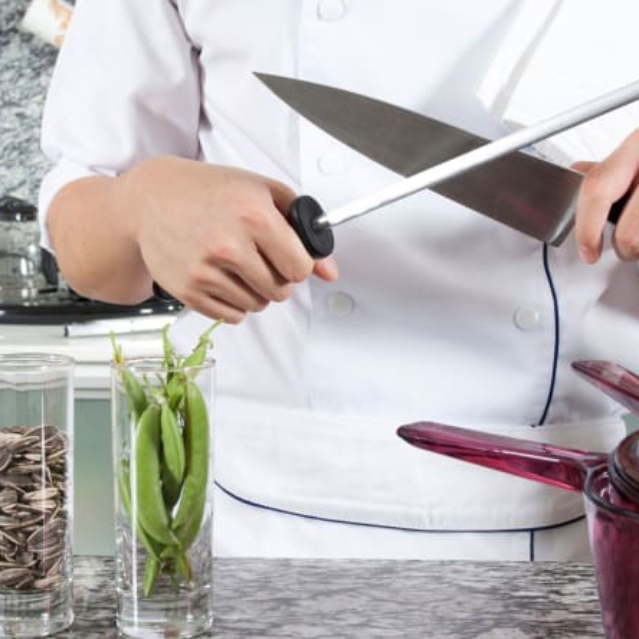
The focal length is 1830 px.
[request] I'm trying to figure out if the knife or the pea pod at pixel [193, 469] is closer to the camera. Which?
[reply] The pea pod.
[request] Compute the real length of the pea pod at pixel [193, 469]. (Unit: inches) Round it. Don't use digits.
[reply] Four inches.
[request] For the log: distance between the pea pod at pixel [193, 469] and the knife at pixel [475, 170]? (Unit: inches) Round it. Don't use digits.
[reply] Thirteen inches.
